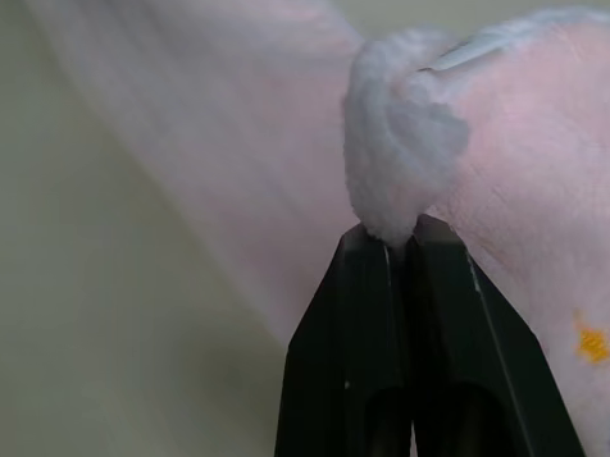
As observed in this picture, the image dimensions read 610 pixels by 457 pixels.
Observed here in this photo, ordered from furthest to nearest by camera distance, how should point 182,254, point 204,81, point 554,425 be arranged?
point 204,81
point 182,254
point 554,425

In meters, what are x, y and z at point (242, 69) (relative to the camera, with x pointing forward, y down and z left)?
(0.210, -0.066, 0.025)

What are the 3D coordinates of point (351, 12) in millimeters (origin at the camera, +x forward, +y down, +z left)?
(251, -110, -24)

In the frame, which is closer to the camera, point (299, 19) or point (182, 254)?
point (182, 254)

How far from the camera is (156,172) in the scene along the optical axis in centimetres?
17.5

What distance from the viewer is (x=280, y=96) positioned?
20.1 cm

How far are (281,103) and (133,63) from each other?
0.062 meters

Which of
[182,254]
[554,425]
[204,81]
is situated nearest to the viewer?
[554,425]

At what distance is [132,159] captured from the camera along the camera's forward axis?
177 mm

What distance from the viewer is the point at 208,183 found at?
17.3 cm

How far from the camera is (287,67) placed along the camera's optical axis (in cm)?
21.3

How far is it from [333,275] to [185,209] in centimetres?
10.4

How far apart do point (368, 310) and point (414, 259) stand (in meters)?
0.012

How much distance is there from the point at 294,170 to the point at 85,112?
80 millimetres

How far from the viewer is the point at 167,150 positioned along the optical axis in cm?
18.0

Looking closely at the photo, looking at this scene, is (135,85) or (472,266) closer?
(472,266)

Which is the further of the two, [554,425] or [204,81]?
[204,81]

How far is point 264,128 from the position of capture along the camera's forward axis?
0.190 meters

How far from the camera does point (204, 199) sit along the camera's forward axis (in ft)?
0.557

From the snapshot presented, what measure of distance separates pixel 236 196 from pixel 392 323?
0.114m

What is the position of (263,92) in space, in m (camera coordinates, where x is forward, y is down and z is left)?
(0.202, -0.054, 0.016)

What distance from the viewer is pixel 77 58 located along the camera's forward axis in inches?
8.04
